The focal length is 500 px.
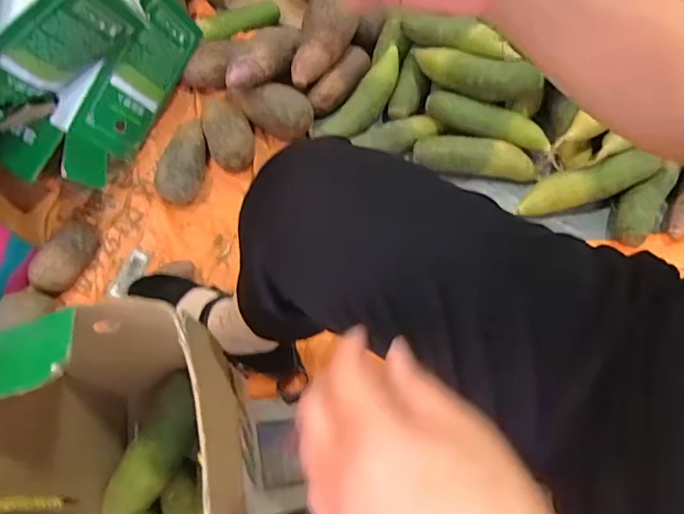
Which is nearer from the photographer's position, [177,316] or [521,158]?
[177,316]

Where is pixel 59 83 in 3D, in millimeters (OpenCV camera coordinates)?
(-397, -244, 703)

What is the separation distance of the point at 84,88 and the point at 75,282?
11.34 inches

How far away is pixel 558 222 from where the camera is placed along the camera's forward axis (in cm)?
78.7

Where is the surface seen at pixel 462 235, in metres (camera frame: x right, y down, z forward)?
(0.090, -0.016, 0.372)

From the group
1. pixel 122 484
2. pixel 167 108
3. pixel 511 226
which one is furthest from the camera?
pixel 167 108

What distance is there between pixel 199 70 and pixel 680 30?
2.441 ft

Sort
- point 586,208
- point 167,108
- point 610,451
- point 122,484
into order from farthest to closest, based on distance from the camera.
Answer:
1. point 167,108
2. point 586,208
3. point 122,484
4. point 610,451

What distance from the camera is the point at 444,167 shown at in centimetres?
80.2

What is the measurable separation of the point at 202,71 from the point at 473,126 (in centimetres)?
46.7

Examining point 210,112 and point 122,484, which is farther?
point 210,112

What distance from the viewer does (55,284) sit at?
2.424ft

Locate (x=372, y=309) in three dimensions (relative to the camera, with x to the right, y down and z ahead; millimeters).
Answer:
(24, 41, 392)

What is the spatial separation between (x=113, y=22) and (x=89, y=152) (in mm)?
194

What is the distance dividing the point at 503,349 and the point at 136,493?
38.0 centimetres

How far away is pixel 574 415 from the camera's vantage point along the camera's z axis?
0.334 meters

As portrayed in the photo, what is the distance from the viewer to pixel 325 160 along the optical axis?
1.231 ft

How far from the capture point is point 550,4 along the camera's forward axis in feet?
0.923

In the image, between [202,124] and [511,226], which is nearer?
[511,226]

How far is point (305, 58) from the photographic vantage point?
826 mm

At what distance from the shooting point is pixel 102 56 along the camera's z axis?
0.710 metres

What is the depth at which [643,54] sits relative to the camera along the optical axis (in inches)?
11.41

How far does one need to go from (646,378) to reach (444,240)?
160mm
